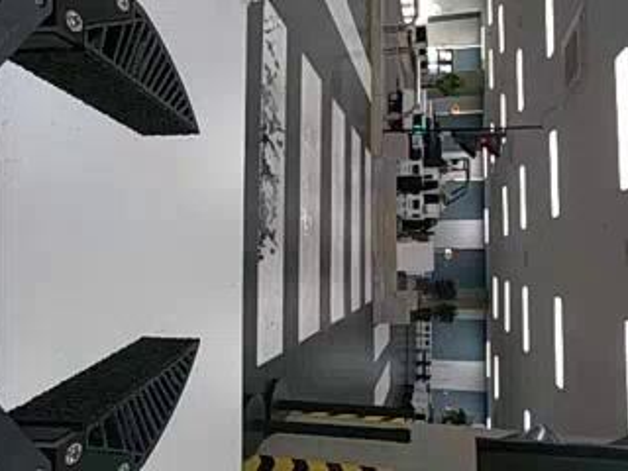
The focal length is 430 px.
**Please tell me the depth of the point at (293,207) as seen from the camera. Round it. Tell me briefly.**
Maybe 312 centimetres.

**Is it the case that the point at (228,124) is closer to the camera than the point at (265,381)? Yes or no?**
Yes.

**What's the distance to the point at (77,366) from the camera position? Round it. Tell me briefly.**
About 38 centimetres.

